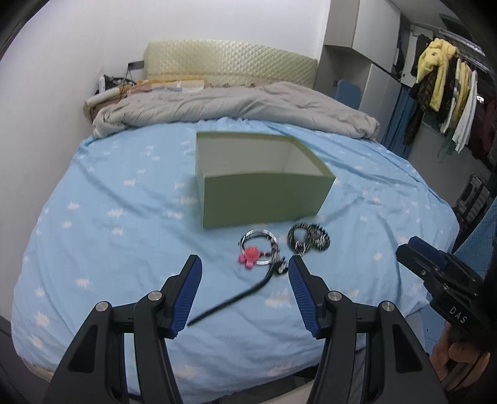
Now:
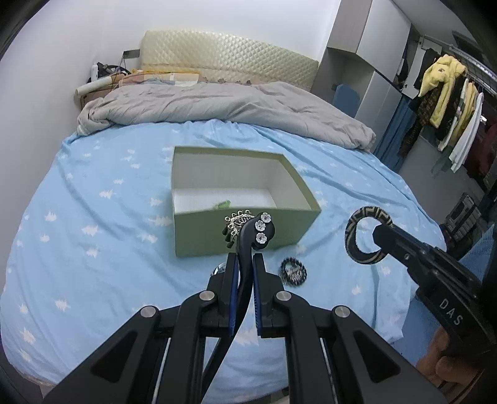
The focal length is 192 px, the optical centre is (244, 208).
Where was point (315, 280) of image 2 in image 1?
[338, 246]
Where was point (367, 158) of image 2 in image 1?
[373, 146]
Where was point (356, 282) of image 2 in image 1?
[376, 248]
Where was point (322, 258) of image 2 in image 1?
[342, 227]
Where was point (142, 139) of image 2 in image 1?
[159, 137]
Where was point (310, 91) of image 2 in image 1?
[313, 88]
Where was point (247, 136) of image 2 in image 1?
[258, 130]
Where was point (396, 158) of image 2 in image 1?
[403, 146]
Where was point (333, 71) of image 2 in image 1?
[332, 68]
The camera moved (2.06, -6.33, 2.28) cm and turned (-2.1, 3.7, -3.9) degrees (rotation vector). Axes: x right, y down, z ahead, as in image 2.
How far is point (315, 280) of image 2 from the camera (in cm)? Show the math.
Match in image 1: (338, 246)
Lens distortion: too large to triangulate
Depth by eye: about 32.8 cm
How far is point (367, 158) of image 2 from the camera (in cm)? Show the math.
Match in image 1: (373, 146)
Lens distortion: too large to triangulate
Depth by eye: about 91.9 cm
